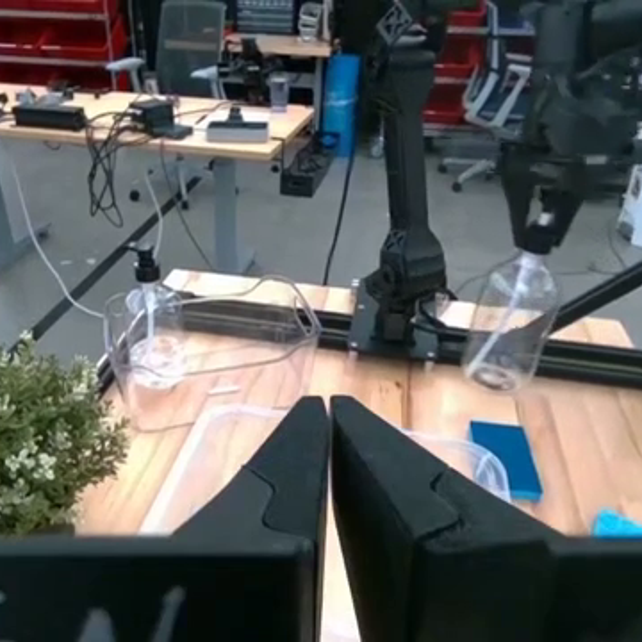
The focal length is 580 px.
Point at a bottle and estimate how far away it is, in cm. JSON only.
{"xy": [516, 309], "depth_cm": 58.1}
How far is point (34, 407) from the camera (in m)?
0.441
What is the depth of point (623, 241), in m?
3.194
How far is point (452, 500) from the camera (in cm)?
6.6
